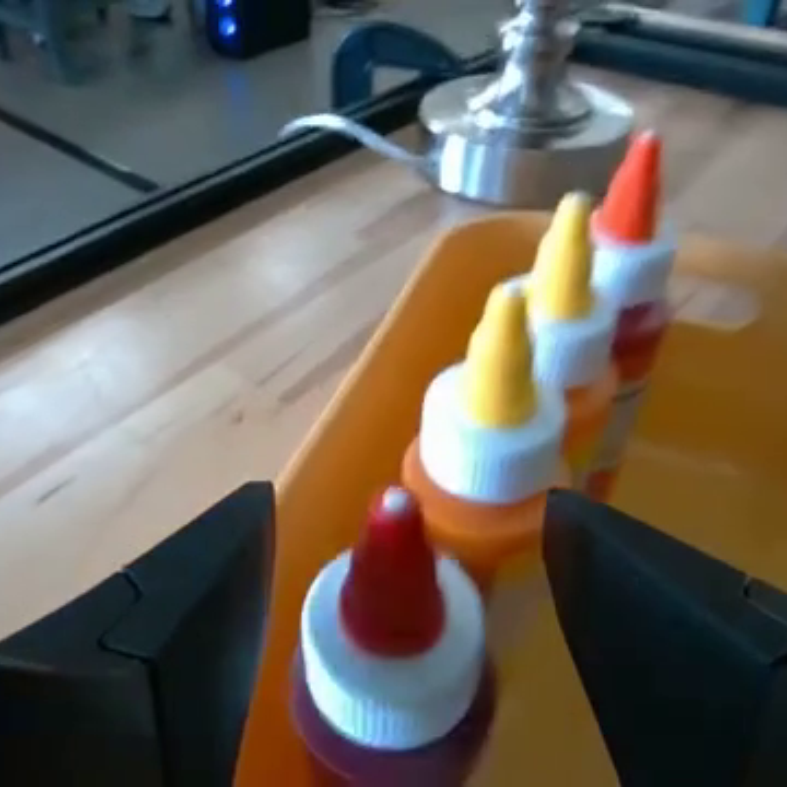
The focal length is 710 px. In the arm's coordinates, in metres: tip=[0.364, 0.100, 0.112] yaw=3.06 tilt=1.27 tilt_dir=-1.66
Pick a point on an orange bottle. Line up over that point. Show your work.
Orange bottle: at (482, 460)
Where the gripper would land: below the picture
Gap right in the picture ~ 0.013 m
Gap up in the picture ~ 0.024 m
Picture right, in the arm's axes = (cos(yaw), sin(yaw)) = (cos(3.06), sin(3.06)) = (-0.997, 0.082)
Picture up, in the arm's axes = (-sin(yaw), cos(yaw)) = (-0.082, -0.997)
Move = gap right * picture right + gap up * picture up = 0.013 * (-0.997, 0.082) + 0.024 * (-0.082, -0.997) = (-0.015, -0.023) m
Target = tip + move = (0.364, 0.100) + (-0.015, -0.023) = (0.349, 0.077) m
Length of the move = sqrt((-0.015)**2 + (-0.023)**2) = 0.027 m
Lined up to begin with (within 0.02 m)? 0.027 >= 0.02, so no
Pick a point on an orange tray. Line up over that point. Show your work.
Orange tray: at (774, 471)
Where the gripper would land: below the picture
Gap right in the picture ~ 0.131 m
Gap up in the picture ~ 0.098 m
Picture right, in the arm's axes = (cos(yaw), sin(yaw)) = (cos(3.06), sin(3.06)) = (-0.997, 0.082)
Picture up, in the arm's axes = (-sin(yaw), cos(yaw)) = (-0.082, -0.997)
Move = gap right * picture right + gap up * picture up = 0.131 * (-0.997, 0.082) + 0.098 * (-0.082, -0.997) = (-0.139, -0.087) m
Target = tip + move = (0.364, 0.100) + (-0.139, -0.087) = (0.225, 0.013) m
Length of the move = sqrt((-0.139)**2 + (-0.087)**2) = 0.164 m
Lined up to begin with (within 0.02 m)? 0.164 >= 0.02, so no
